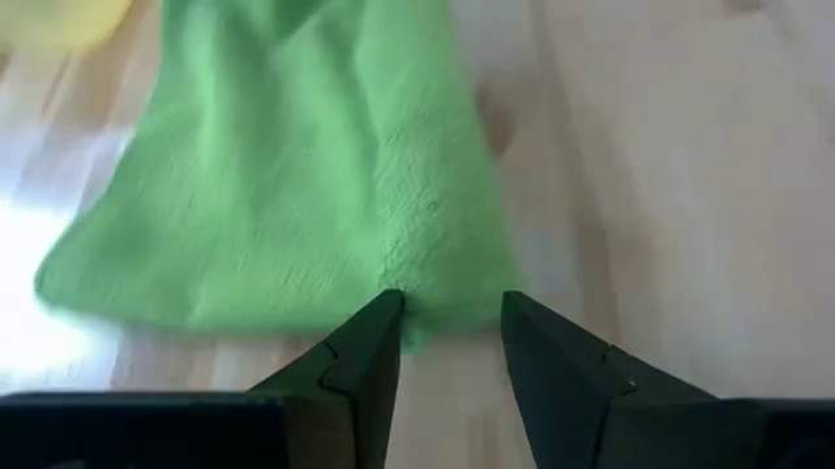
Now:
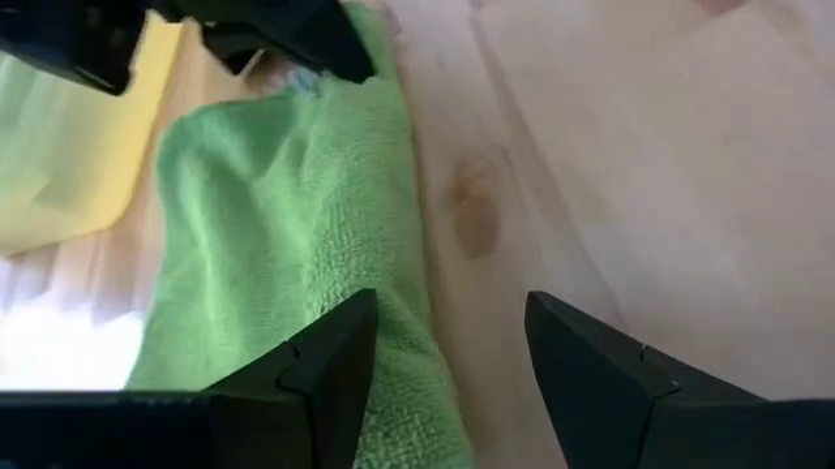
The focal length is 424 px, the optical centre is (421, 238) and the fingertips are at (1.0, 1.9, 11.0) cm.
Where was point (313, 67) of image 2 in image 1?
out of view
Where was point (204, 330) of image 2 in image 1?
[192, 173]
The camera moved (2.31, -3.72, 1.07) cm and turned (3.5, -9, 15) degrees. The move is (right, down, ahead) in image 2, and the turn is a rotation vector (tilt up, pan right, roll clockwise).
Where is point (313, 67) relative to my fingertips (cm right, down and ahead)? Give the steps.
In image 1: out of view, so can't triangulate
Depth ≈ 19.6 cm
Right of the camera = (x - centre x) × depth / focal length = (313 - 421) × 19.6 / 424 = -5.0 cm
Down from the camera = (y - centre y) × depth / focal length = (67 - 238) × 19.6 / 424 = -7.9 cm
From the fingertips = (right, down, depth) - fingertips = (-5.0, -7.9, 19.6) - (1.0, 1.9, 11.0) = (-6.0, -9.8, 8.6) cm
Between the fingers? no
